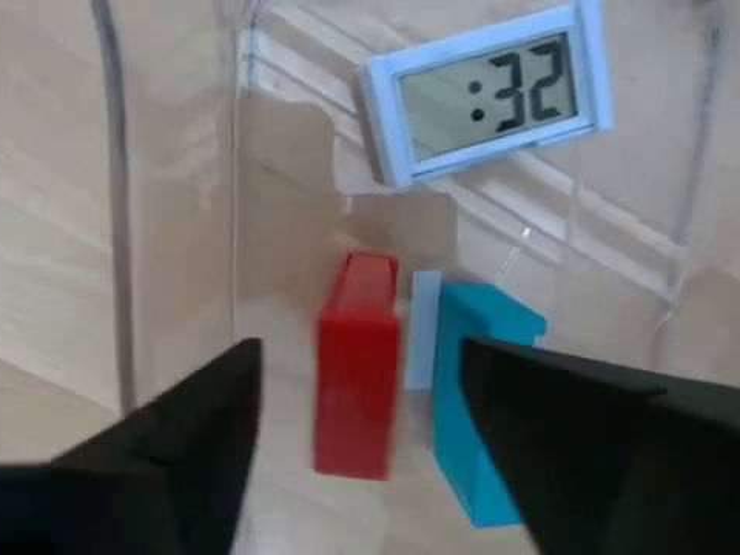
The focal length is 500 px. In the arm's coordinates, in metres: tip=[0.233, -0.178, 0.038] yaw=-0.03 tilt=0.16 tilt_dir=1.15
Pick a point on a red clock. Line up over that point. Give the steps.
Red clock: at (358, 366)
Where the gripper would land: (369, 361)
Error right in the image ≈ -0.003 m
Error up in the image ≈ 0.002 m
Image right, in the arm's axes = (cos(yaw), sin(yaw)) = (cos(-0.03), sin(-0.03)) = (1.000, -0.030)
Image up, in the arm's axes = (-sin(yaw), cos(yaw)) = (0.030, 1.000)
Move = error right × image right + error up × image up = -0.003 × (1.000, -0.030) + 0.002 × (0.030, 1.000) = (-0.003, 0.002) m
New position = tip + move = (0.233, -0.178) + (-0.003, 0.002) = (0.230, -0.176) m
Distance to move = √((-0.003)² + 0.002²) = 0.004 m
Lined up already (within 0.02 m)? 0.004 < 0.02, so yes
